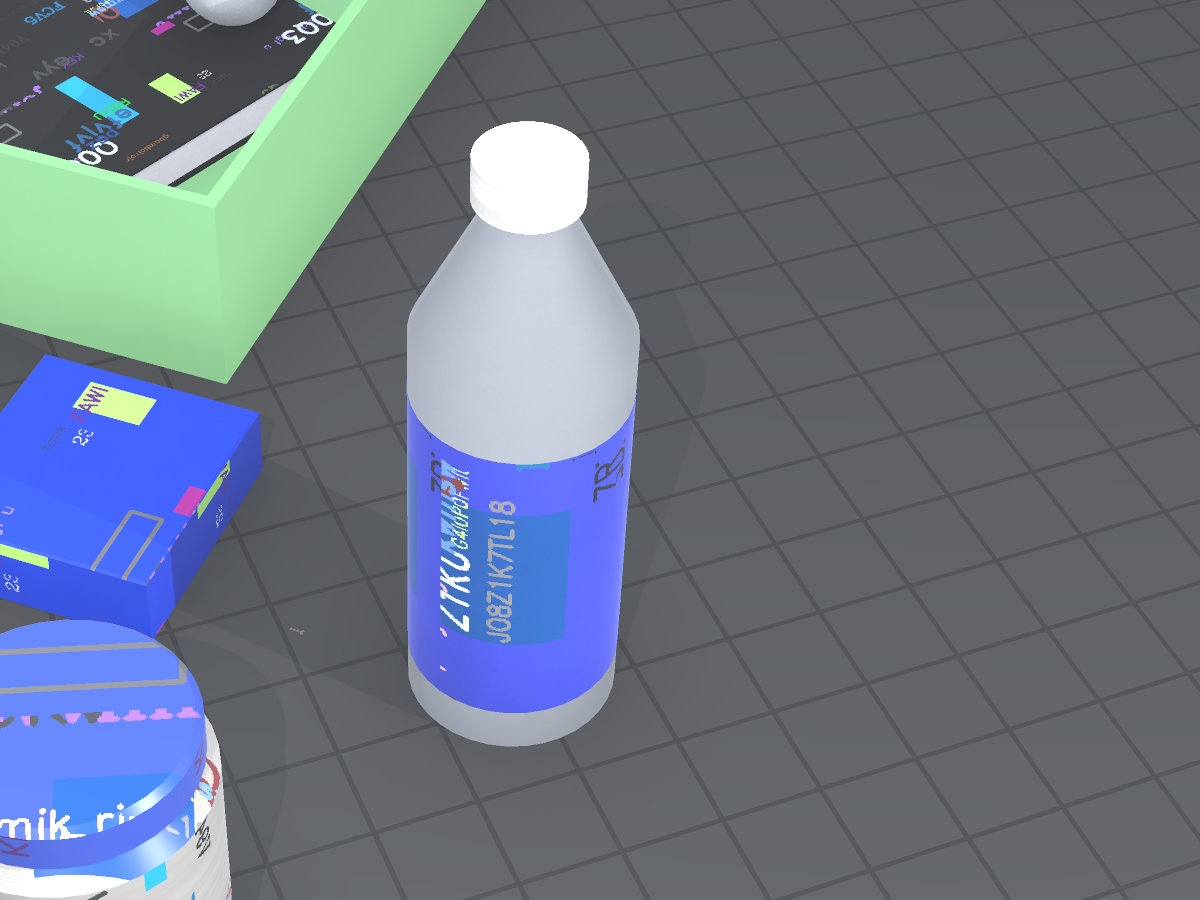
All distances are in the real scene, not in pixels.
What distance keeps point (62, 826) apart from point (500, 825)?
0.557ft

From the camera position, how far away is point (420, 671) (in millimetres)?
771

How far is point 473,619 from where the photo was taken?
2.417 ft

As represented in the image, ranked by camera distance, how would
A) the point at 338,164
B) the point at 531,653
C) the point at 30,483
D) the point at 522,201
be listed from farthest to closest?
the point at 338,164, the point at 30,483, the point at 531,653, the point at 522,201

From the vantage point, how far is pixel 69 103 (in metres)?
0.956

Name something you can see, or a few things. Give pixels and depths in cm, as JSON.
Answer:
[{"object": "box", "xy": [115, 491], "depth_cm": 80.3}]

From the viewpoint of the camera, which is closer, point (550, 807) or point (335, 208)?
point (550, 807)

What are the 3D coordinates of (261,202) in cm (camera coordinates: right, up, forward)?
(-11.2, 8.2, 86.8)

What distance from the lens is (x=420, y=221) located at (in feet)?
3.111

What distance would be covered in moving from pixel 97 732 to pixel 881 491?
31.4 cm

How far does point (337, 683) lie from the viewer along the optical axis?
786 mm

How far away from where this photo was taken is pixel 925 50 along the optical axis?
1042 mm

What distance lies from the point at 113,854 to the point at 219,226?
27.2 cm

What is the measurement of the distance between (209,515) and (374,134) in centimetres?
20.5

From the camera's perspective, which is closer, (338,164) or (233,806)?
(233,806)

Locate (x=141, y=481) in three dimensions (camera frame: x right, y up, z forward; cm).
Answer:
(-14.1, -1.0, 80.7)

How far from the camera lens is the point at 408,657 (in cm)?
78.4

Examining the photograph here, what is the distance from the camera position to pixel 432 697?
77.2cm
